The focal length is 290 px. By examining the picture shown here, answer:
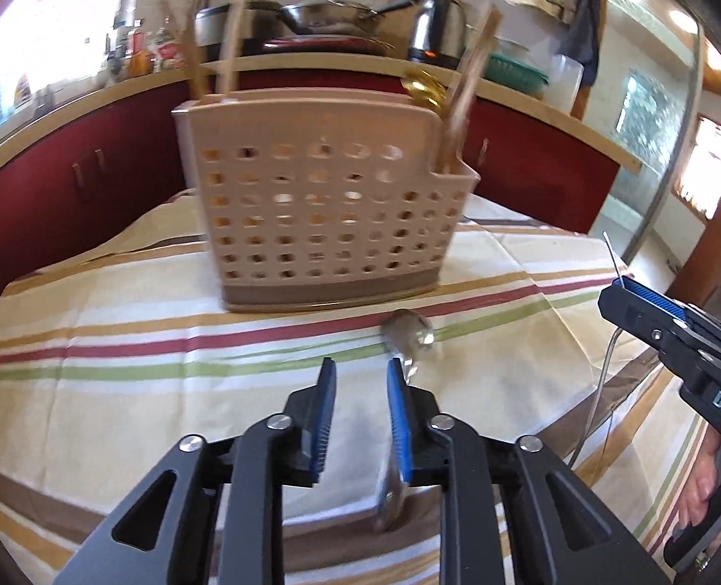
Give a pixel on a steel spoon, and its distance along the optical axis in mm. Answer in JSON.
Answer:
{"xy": [407, 333], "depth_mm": 210}

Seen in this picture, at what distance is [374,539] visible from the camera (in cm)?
10.9

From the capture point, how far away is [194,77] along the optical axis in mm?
118

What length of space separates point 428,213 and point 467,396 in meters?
0.127

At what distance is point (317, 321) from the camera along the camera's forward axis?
20.9 cm

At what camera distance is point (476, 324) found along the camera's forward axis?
224mm

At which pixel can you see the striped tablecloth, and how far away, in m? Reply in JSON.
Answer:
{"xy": [126, 331], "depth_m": 0.173}

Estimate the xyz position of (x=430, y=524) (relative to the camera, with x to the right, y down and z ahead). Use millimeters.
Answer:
(38, 125, 116)

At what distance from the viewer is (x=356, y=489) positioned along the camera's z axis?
0.130m

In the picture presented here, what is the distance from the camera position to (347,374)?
18.1 cm

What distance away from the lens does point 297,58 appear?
0.483 m

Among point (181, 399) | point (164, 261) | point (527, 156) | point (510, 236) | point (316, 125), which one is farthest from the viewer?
point (527, 156)

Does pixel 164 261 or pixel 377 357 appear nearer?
pixel 377 357

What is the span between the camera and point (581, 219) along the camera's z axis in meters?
0.546

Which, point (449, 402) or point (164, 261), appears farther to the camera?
point (164, 261)

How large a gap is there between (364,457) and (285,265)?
0.421 ft

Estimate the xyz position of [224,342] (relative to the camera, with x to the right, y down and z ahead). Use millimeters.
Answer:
(-95, 34, 184)

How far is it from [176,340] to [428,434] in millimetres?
183

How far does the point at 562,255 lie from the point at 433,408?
0.368 metres

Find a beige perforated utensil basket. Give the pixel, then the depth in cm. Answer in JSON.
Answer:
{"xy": [324, 213], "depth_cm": 16.4}
